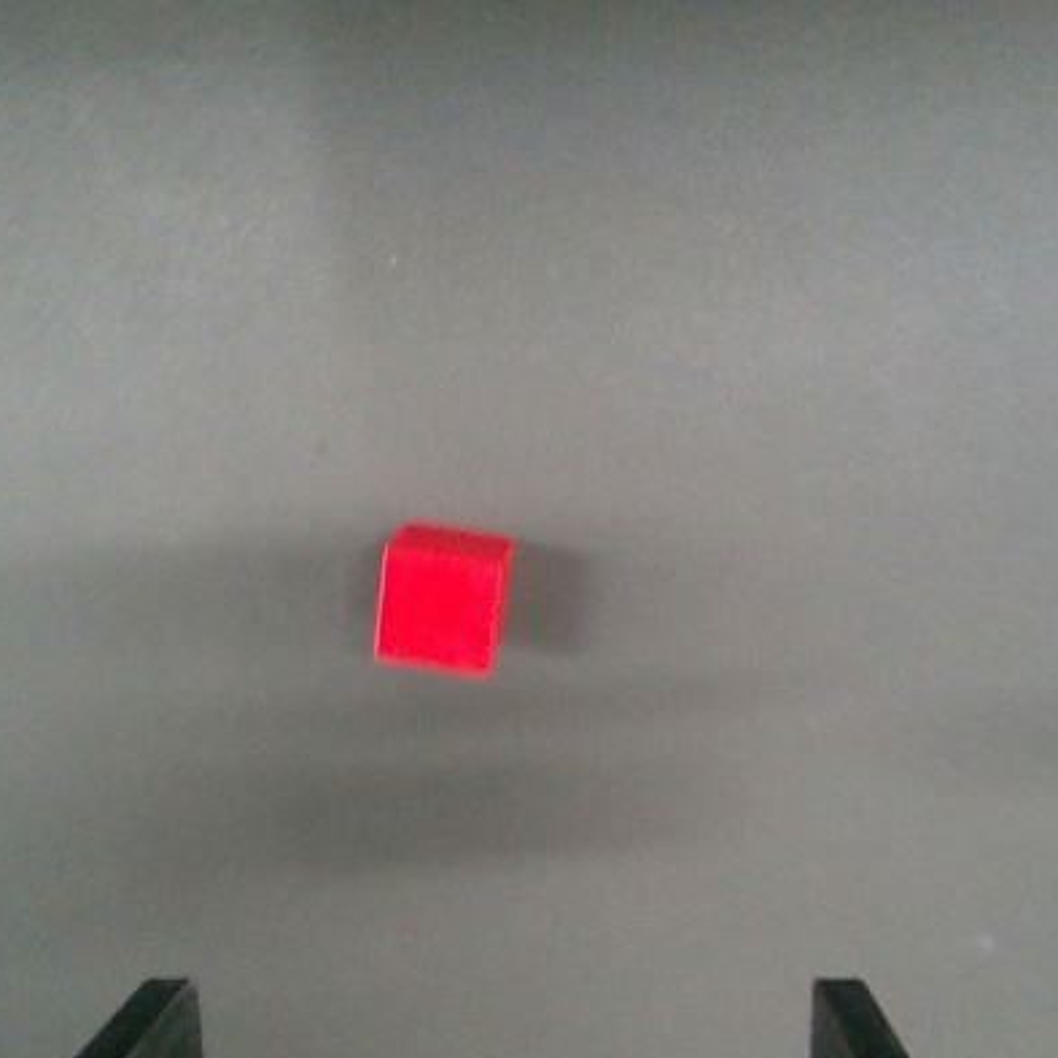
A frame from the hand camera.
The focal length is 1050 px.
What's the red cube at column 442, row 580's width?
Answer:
3.6 cm
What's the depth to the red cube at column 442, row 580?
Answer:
31.0 cm
